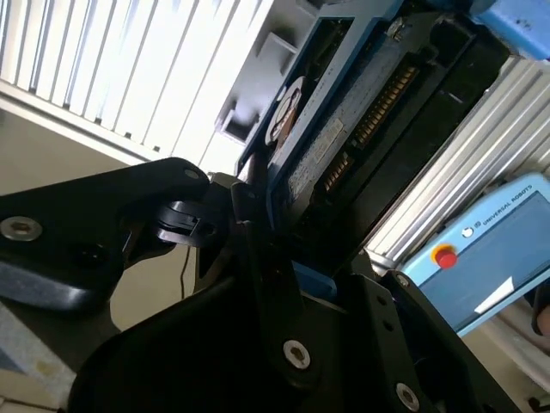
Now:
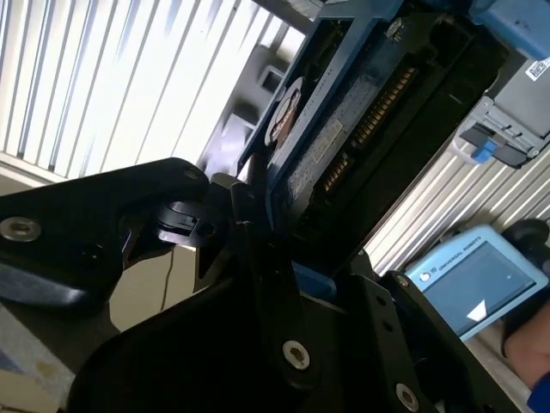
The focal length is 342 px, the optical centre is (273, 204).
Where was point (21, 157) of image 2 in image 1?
[33, 93]
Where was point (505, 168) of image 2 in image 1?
out of view
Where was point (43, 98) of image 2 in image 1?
[58, 23]
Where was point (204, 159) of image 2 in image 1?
[233, 96]
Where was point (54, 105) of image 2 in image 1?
[70, 31]
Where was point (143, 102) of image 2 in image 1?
[169, 29]
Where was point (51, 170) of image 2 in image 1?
[66, 108]
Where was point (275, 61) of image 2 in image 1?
out of view
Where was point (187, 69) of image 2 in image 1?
out of view
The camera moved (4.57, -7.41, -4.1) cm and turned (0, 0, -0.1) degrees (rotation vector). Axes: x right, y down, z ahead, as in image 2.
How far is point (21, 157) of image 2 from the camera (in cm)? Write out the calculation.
Same point in image 1: (33, 93)
Lens distortion: small
Corrected for the turn = (33, 93) rotated by (0, 0, 0.1) degrees = (33, 93)
Parallax in y = 93 - 157 = -64 px
Pixels from centre = 93 - 204 = -111 px
Depth = (focal length × move down - pixels from centre × move ahead) / parallax = (342 × (-7.41) - (-111) × (-4.1)) / (-64) = (-2534.22 - 455.1) / (-64) = -2989.32 / (-64) = 46.7 cm
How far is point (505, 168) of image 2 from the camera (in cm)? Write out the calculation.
Same point in image 1: out of view, so can't triangulate
Depth by eye ≈ 49.0 cm
